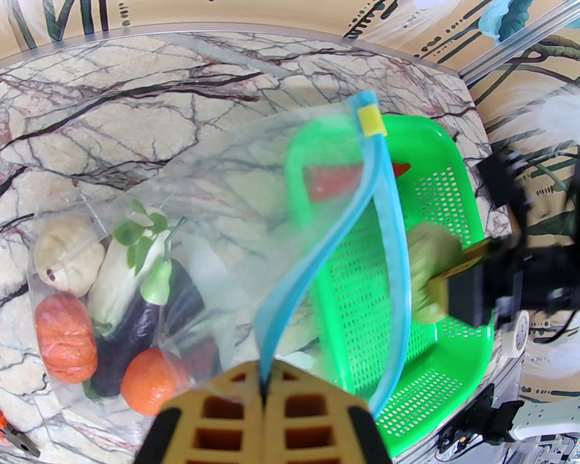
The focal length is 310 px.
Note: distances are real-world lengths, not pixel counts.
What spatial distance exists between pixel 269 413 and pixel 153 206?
0.26 metres

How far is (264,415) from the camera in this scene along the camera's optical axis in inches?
2.38

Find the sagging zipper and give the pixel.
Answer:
(392, 227)

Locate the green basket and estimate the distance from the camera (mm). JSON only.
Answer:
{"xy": [434, 181], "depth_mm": 363}

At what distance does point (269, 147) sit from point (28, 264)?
303mm

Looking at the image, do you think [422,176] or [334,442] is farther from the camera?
[422,176]

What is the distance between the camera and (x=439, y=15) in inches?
14.99

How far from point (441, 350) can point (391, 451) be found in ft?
0.64

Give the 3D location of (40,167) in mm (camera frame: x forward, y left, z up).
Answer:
(260, 248, 61)

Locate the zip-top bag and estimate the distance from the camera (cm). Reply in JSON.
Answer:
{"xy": [218, 190], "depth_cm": 32.0}

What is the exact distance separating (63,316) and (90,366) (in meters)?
0.05

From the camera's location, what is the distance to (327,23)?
41.7cm

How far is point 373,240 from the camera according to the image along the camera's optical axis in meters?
0.37

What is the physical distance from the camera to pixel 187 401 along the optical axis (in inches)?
2.52

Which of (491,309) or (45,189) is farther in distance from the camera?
(45,189)

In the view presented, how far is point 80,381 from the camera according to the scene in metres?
0.20

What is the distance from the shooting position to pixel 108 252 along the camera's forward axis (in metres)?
0.25

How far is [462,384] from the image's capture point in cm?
28.8

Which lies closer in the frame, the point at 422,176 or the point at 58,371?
the point at 58,371

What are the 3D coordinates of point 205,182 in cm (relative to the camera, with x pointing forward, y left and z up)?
(31.7, 6.2, 4.3)
